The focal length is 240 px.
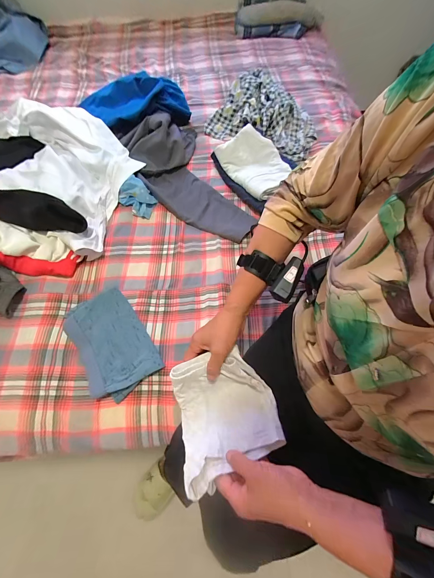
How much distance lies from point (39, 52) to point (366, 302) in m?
1.748

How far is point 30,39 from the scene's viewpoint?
110.7cm

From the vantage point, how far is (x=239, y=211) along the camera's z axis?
0.669m

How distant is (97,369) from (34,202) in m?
0.444

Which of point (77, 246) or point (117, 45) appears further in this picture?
point (117, 45)

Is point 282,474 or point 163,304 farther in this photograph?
point 163,304

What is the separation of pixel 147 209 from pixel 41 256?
28.6 centimetres

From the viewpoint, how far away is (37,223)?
60.1 centimetres

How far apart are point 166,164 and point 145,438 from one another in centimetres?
71.8

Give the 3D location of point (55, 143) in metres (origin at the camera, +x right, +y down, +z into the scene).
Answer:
(-0.500, -0.452, 0.746)

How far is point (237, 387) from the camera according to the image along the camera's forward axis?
402 mm

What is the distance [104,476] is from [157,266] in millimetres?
783

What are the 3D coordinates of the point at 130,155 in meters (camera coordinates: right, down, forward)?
(-0.257, -0.395, 0.715)

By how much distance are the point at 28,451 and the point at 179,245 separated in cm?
53.6

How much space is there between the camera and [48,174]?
0.656 meters

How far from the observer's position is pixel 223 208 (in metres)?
0.673

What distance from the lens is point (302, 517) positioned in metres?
0.257

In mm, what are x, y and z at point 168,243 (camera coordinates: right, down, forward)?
(-128, -122, 643)

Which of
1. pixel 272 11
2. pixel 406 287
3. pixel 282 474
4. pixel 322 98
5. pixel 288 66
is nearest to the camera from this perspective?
pixel 406 287

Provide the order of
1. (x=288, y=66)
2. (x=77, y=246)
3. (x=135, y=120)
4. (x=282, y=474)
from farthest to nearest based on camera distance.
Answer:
1. (x=288, y=66)
2. (x=135, y=120)
3. (x=77, y=246)
4. (x=282, y=474)

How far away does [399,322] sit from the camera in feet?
0.692

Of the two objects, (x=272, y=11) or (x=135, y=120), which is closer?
(x=135, y=120)

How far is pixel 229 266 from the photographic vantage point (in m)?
0.604
